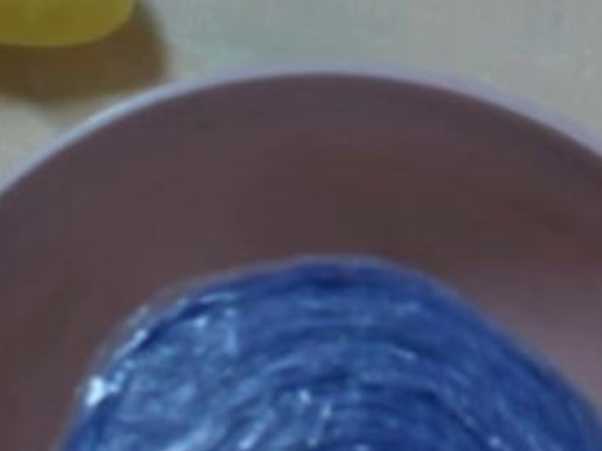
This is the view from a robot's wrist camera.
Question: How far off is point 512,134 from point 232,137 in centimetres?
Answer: 4.6

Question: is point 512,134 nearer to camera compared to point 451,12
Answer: Yes

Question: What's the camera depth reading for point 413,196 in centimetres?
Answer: 18.3

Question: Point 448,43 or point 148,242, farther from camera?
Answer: point 448,43

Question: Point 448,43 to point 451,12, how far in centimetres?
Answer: 0.9

